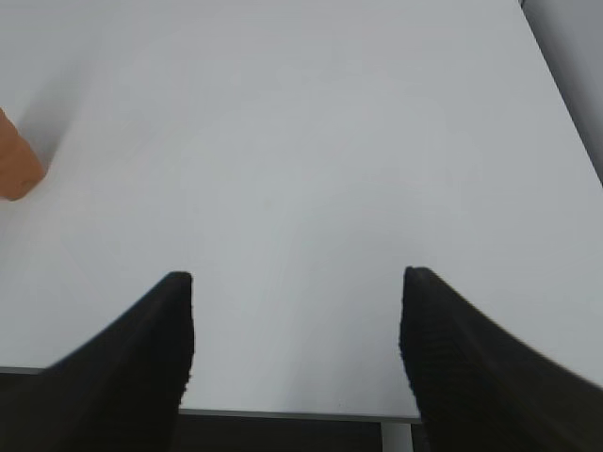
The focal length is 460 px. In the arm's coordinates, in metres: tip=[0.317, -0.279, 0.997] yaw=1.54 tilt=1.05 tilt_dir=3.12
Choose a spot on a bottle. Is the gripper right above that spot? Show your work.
Bottle: pixel (22, 171)
Where the gripper would land: below the image
Gap right in the image ≈ -0.261 m
Gap up in the image ≈ 0.241 m
Image right, in the arm's axes = (cos(yaw), sin(yaw)) = (cos(1.54), sin(1.54)) = (0.031, 1.000)
Image up, in the arm's axes = (-sin(yaw), cos(yaw)) = (-1.000, 0.031)
Move = gap right * image right + gap up * image up = -0.261 * (0.031, 1.000) + 0.241 * (-1.000, 0.031) = (-0.249, -0.254) m
Target = tip + move = (0.317, -0.279) + (-0.249, -0.254) = (0.068, -0.533) m
Length of the move = sqrt((-0.249)^2 + (-0.254)^2) = 0.356 m
Lined up (within 0.02 m)? 0.356 >= 0.02, so no
